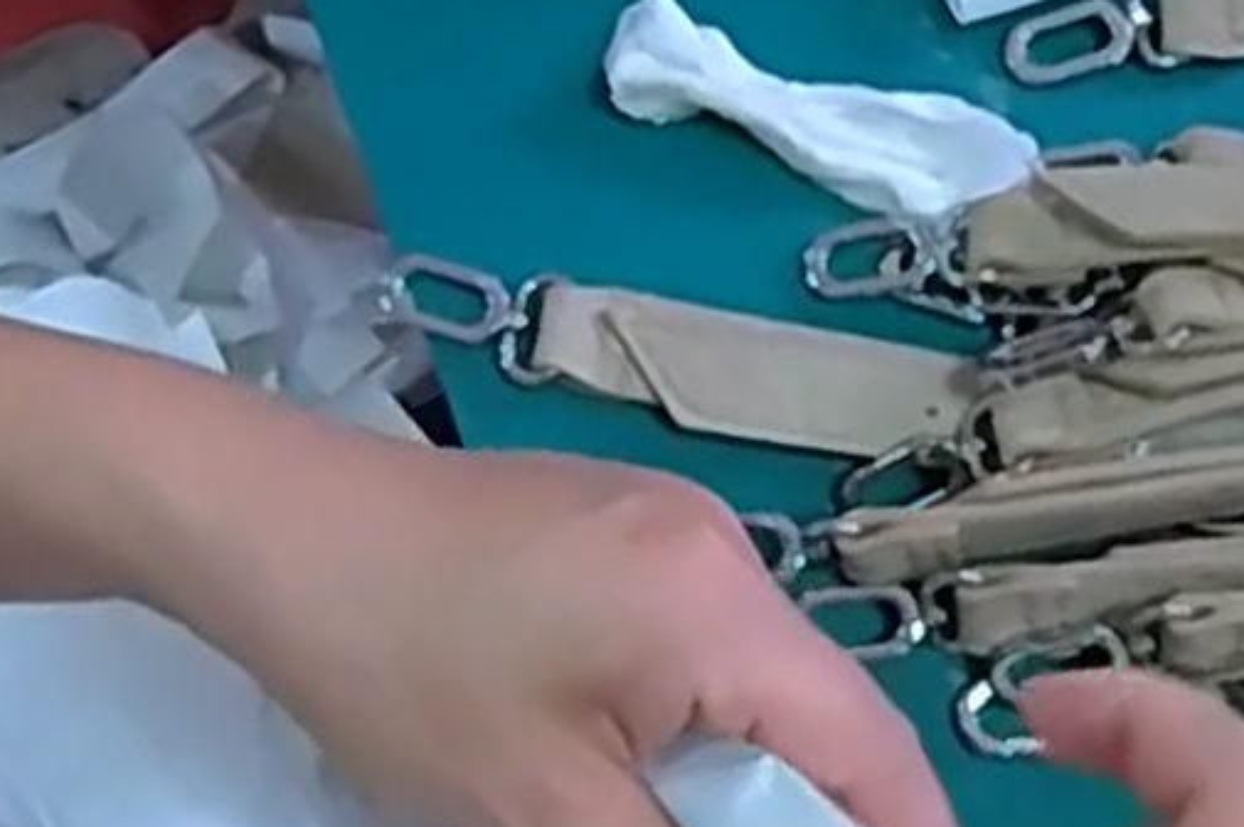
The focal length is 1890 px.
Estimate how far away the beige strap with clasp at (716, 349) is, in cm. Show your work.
Endpoints: (389, 312), (962, 419)
Real span: about 12.8 cm
Apparent span = sqrt((962 - 389)^2 + (419 - 312)^2) = 583 px
Depth = focal length * real span / apparent span = 1890 * 12.8 / 583 = 41.5 cm
